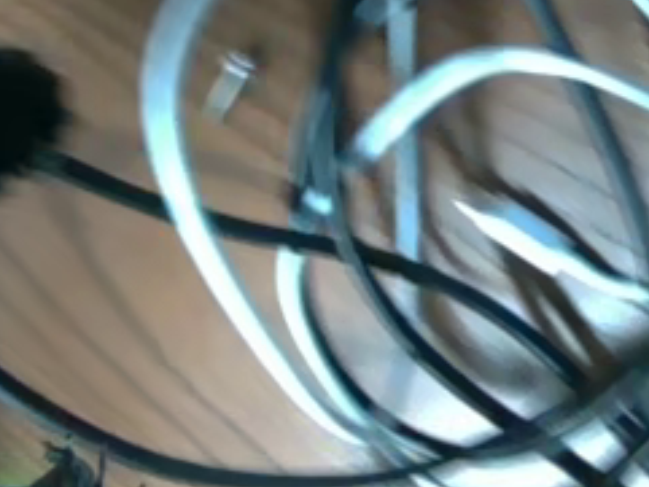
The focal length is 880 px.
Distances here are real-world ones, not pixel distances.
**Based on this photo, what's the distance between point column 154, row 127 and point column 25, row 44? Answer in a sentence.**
The distance from point column 154, row 127 to point column 25, row 44 is 6 cm.

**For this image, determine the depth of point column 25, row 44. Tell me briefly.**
The camera depth at point column 25, row 44 is 28 cm.

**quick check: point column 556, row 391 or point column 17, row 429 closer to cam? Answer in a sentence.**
From the camera's viewpoint, the closer of point column 556, row 391 and point column 17, row 429 is point column 556, row 391.

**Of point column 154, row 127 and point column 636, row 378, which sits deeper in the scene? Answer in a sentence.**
Comparing point column 636, row 378 and point column 154, row 127, the more distant object is point column 154, row 127.

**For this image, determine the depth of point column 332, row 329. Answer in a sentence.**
Point column 332, row 329 lies at roughly 23 cm from the camera.

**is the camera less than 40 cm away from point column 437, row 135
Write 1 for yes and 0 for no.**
1

